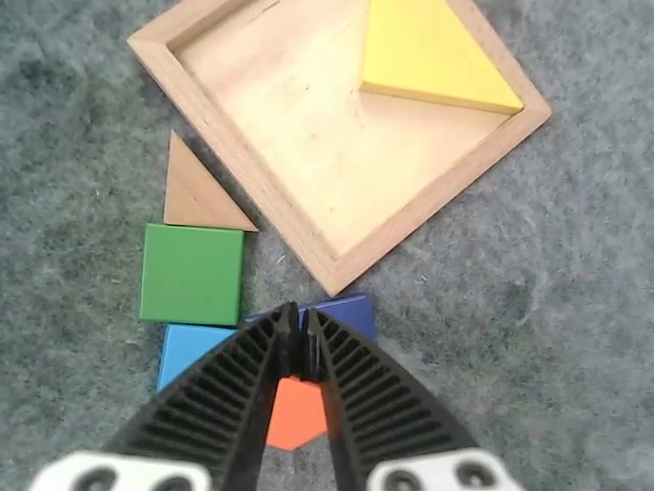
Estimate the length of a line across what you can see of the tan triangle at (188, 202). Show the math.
True size: about 2.6 cm
Opposite edges: (164, 223), (216, 179)
Size in pixels = sqrt((216 - 164)^2 + (223 - 179)^2) = 68 px
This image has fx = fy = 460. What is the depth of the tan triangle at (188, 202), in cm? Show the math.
Distance = focal length * true size / size in pixels = 460 * 2.6 / 68 = 17.6 cm
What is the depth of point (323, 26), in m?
0.199
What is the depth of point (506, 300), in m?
0.205
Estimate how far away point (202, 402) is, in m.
0.093
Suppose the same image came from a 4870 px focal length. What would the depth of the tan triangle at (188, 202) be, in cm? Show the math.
Distance = focal length * true size / size in pixels = 4870 * 2.6 / 68 = 186.2 cm
